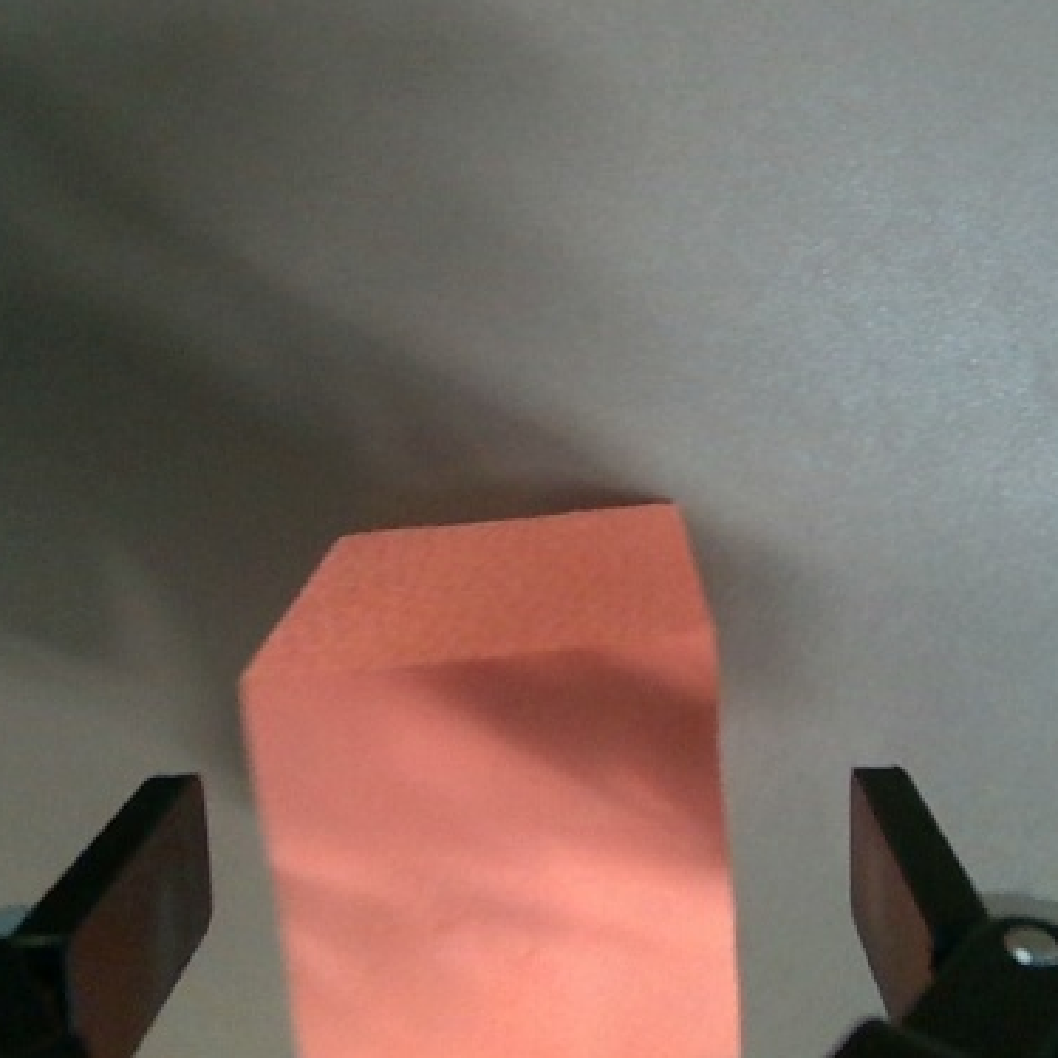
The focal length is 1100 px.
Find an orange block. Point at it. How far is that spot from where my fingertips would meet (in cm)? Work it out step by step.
Where the fingertips would meet: pixel (531, 785), depth ≈ 16.4 cm
Orange block: pixel (479, 700), depth ≈ 13.5 cm
Ahead = object depth - fingertip depth = 13.5 - 16.4 = -2.9 cm
Right of the fingertips ≈ -0.5 cm
Down from the fingertips ≈ -2.1 cm
Distance = √(ahead² + right² + down²) = √((-2.9)² + (-0.5)² + (-2.1)²) = 3.6 cm
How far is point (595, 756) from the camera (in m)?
0.136
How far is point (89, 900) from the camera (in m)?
0.116
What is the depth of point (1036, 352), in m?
0.189
